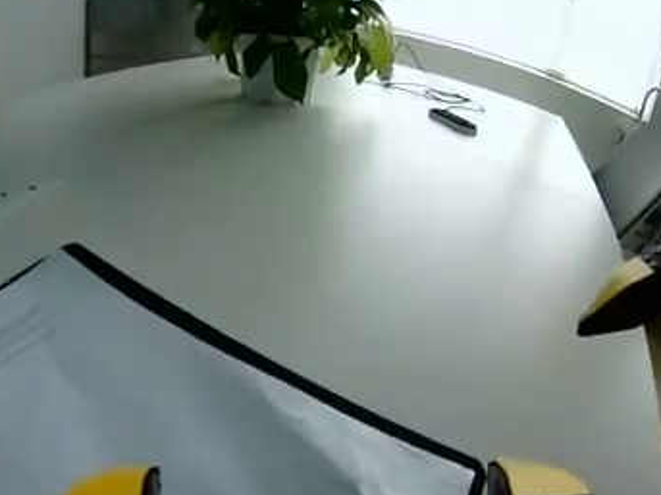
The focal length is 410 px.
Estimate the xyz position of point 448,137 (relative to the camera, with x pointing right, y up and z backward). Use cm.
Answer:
(20.3, 19.4, -67.1)

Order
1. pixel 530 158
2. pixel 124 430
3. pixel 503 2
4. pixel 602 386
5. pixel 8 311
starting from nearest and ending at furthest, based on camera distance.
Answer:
pixel 124 430 → pixel 8 311 → pixel 602 386 → pixel 530 158 → pixel 503 2

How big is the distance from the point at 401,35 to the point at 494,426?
2245 mm

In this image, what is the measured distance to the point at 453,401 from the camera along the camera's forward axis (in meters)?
0.205

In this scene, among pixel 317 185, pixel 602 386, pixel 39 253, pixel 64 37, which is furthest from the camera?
pixel 64 37

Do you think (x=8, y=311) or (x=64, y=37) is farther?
(x=64, y=37)

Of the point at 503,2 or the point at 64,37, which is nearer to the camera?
the point at 503,2

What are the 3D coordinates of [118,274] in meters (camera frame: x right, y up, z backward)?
(-0.145, -0.016, -0.251)

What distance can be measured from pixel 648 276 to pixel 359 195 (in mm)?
292

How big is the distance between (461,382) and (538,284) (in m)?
0.154

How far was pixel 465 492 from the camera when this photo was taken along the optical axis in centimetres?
15.0

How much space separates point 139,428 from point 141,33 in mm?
3277

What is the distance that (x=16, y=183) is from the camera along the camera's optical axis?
350mm

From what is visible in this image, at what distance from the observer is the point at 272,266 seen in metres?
0.285

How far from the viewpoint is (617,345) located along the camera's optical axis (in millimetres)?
264

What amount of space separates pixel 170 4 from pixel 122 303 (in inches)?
118.14

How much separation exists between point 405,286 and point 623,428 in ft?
0.616

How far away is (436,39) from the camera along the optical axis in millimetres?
1965

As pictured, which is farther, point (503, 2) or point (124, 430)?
point (503, 2)

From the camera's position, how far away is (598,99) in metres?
1.703

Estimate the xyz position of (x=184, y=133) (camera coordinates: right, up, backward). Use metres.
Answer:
(-0.195, 0.156, -0.510)

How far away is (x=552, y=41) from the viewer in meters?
1.736

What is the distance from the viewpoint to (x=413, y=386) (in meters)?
0.211
